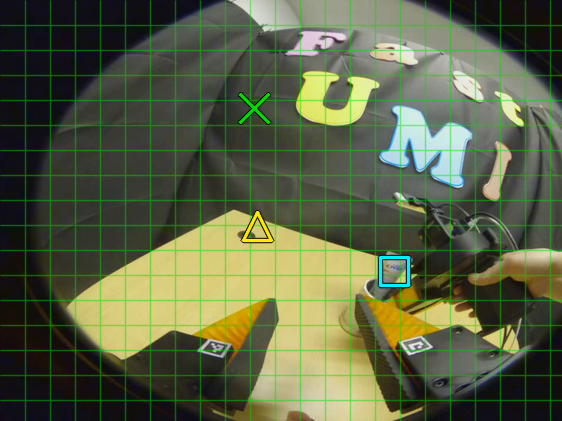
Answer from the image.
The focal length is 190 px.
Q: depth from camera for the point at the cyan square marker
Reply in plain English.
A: The estimated depth of the point at the cyan square marker from the camera is 0.28 m.
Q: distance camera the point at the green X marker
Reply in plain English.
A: The distance between the lens and the point at the green X marker is 0.85 m.
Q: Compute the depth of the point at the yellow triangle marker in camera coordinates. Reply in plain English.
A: The depth of the point at the yellow triangle marker is 0.77 m.
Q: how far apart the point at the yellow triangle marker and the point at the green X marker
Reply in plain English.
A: From the point at the yellow triangle marker to the point at the green X marker it is 0.69 m.
